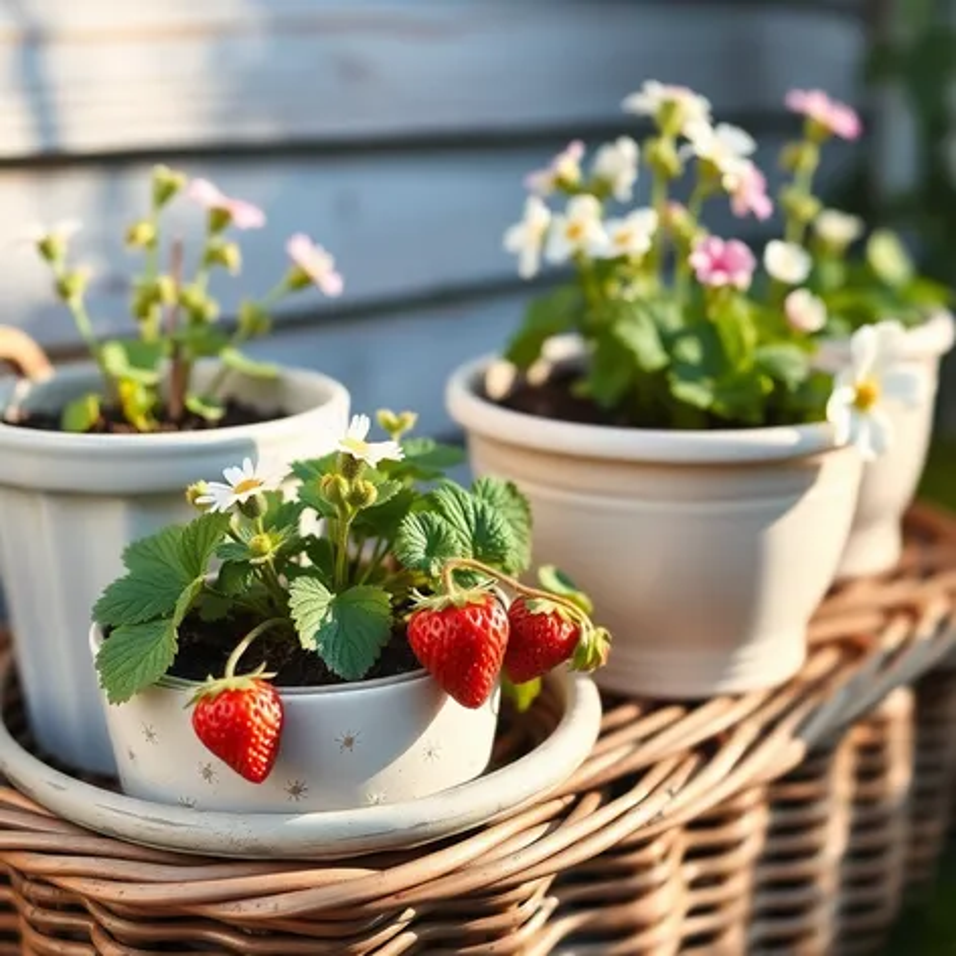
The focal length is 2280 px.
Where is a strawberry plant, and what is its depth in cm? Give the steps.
Location: (337, 590)
Opposite edges: (98, 622), (555, 574)
Size in pixels = √((555 − 98)² + (622 − 574)²) = 460 px
Physical size ≈ 16.1 cm
Distance from the camera = focal length × physical size ÷ size in pixels = 2280 × 16.1 ÷ 460 = 79.8 cm
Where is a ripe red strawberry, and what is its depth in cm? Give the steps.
Location: (462, 645)
Opposite edges: (450, 598), (476, 705)
Size in pixels = √((476 − 450)² + (705 − 598)²) = 110 px
Physical size ≈ 3.7 cm
Distance from the camera = focal length × physical size ÷ size in pixels = 2280 × 3.7 ÷ 110 = 76.7 cm
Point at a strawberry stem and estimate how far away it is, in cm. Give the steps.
Location: (513, 586)
Opposite edges: (444, 566), (590, 618)
Size in pixels = √((590 − 444)² + (618 − 566)²) = 155 px
Physical size ≈ 5.4 cm
Distance from the camera = focal length × physical size ÷ size in pixels = 2280 × 5.4 ÷ 155 = 79.4 cm
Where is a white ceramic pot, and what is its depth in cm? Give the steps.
Location: (679, 537)
Opposite edges: (448, 404), (817, 602)
Size in pixels = √((817 − 448)² + (602 − 404)²) = 419 px
Physical size ≈ 16.8 cm
Distance from the camera = focal length × physical size ÷ size in pixels = 2280 × 16.8 ÷ 419 = 91.4 cm
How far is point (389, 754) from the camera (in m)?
0.78
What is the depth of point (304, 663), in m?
0.80
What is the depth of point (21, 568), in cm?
89.1
